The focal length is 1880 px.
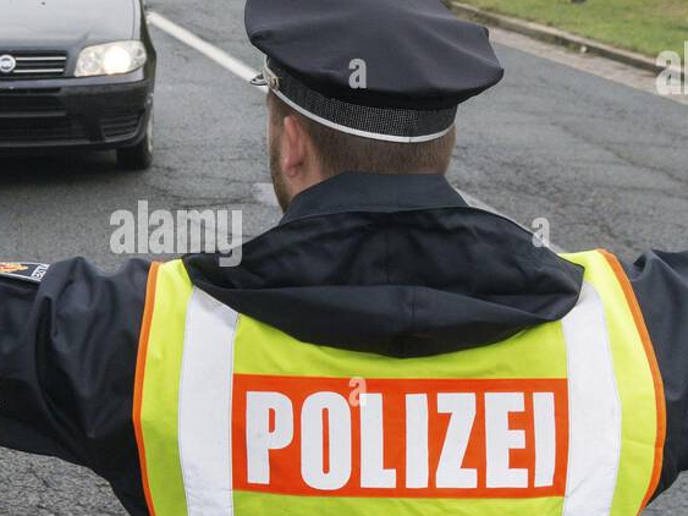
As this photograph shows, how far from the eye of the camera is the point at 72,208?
36.6ft

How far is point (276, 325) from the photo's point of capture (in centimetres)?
213

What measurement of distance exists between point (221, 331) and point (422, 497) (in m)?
0.29

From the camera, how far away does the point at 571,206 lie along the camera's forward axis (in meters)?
11.5

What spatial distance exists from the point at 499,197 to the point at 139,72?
2391 mm

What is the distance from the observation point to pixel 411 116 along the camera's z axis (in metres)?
2.18

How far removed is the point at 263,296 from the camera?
2113mm

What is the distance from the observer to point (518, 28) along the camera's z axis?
872 inches

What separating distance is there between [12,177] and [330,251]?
1033 centimetres

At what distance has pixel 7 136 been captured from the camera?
1162 cm

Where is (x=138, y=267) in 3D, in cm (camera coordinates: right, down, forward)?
(-25, 1, 229)

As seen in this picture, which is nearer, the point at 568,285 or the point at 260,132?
the point at 568,285

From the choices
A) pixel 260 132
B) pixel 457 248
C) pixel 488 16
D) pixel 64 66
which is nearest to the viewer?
pixel 457 248

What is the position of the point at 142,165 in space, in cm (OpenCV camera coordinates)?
(-133, -61, 1237)

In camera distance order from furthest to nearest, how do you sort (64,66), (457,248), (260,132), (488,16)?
(488,16) > (260,132) > (64,66) > (457,248)

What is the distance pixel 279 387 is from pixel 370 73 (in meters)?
0.37

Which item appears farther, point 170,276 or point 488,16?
point 488,16

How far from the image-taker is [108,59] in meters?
11.8

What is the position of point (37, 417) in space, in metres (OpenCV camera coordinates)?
(-0.36, 0.19, 2.20)

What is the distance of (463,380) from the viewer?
7.02 ft

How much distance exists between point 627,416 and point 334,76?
1.69 ft

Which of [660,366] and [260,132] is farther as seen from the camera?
[260,132]

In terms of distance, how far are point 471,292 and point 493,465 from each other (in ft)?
0.65
